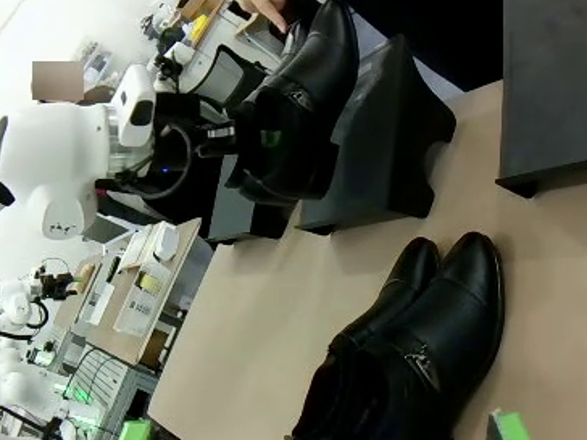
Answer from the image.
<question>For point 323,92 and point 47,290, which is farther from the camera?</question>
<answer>Point 47,290.</answer>
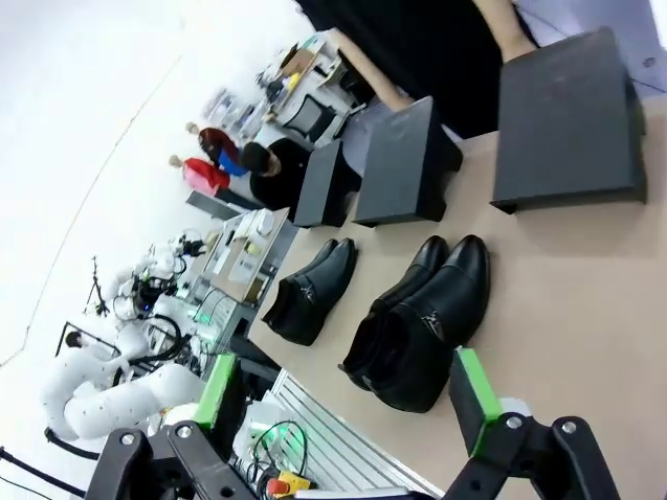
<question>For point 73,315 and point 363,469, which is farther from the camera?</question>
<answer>Point 73,315.</answer>
